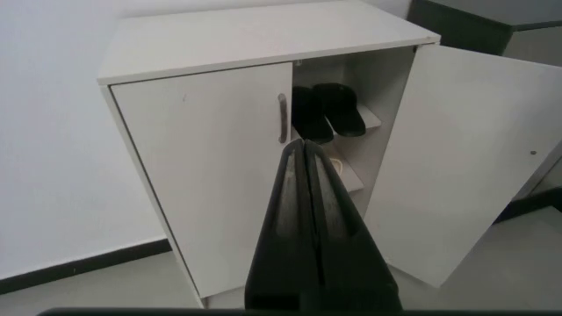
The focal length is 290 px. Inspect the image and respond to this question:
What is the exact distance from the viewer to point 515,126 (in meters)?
0.48

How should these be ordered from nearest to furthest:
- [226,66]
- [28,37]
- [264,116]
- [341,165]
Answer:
[226,66]
[264,116]
[28,37]
[341,165]

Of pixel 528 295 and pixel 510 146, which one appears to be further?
pixel 528 295

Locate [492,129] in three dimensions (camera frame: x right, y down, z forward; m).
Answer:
(0.378, -0.057, 0.506)

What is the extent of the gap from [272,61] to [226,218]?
0.33m

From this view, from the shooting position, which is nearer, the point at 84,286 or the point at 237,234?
the point at 237,234

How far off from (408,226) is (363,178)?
0.559ft

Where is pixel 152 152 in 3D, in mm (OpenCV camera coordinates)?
(-191, -14, 435)

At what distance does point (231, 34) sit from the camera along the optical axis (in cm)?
46.5

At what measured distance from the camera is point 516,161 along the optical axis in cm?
51.5

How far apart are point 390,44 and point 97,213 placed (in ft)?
2.94

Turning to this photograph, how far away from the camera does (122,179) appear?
0.81 meters

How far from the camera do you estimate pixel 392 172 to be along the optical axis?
67.2 centimetres

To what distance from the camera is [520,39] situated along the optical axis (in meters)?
0.54

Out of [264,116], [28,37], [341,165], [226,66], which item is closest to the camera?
[226,66]

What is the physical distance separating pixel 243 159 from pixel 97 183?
526mm

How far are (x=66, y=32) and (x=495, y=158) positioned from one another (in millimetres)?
858

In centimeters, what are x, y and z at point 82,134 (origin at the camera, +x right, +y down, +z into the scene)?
(-47.5, -6.4, 69.4)

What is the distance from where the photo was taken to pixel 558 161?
1019 mm

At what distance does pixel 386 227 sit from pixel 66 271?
104.1 centimetres

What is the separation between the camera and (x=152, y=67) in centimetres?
36.9

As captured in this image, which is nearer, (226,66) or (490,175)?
(226,66)

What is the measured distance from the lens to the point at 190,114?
16.45 inches
